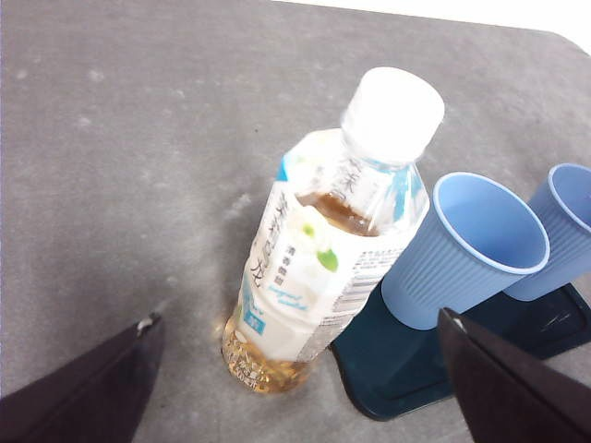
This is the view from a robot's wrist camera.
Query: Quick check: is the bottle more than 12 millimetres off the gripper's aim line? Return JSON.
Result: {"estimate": true}
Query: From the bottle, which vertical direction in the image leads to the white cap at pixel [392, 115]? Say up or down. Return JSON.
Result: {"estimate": "up"}
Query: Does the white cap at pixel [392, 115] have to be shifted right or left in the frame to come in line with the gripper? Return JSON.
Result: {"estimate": "left"}
